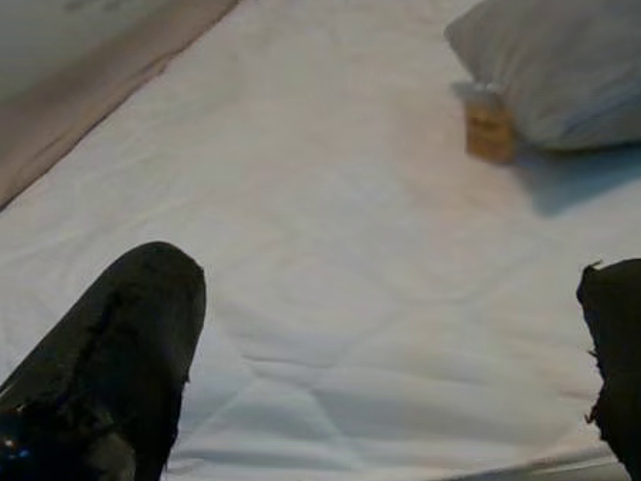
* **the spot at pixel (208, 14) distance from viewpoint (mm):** 1018
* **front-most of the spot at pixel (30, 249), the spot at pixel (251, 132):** spot at pixel (30, 249)
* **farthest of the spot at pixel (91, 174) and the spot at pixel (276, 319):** spot at pixel (91, 174)
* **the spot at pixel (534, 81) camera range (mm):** 383
